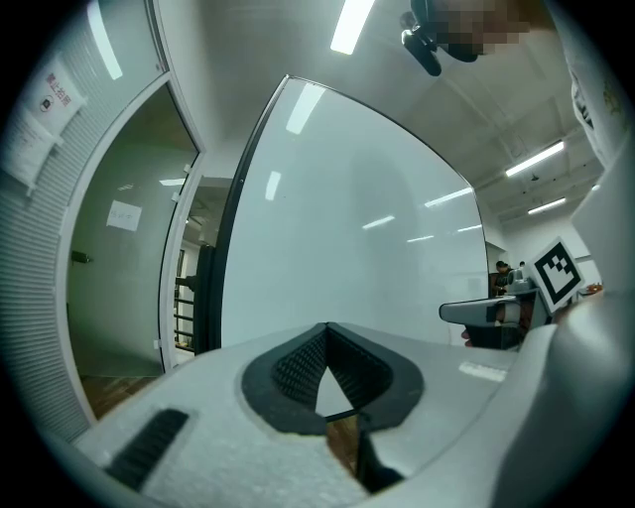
Prompt: Depth check: which is nearer the camera, the whiteboard at x=358, y=218 or pixel x=452, y=280?
Response: whiteboard at x=358, y=218

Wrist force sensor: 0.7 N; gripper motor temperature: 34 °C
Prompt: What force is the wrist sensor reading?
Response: The wrist force sensor reads 0.7 N.

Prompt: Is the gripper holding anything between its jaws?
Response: No, the gripper doesn't appear to be holding anything.

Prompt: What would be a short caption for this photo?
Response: Gripper's fisheye view of an office whiteboard

Prompt: I'm wondering how far pixel x=452, y=280 is from the whiteboard at x=358, y=218. Use inches. Number only.
Response: 16.4

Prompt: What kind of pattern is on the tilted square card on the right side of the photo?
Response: It has a blocky black and white pattern, like a fiducial marker.

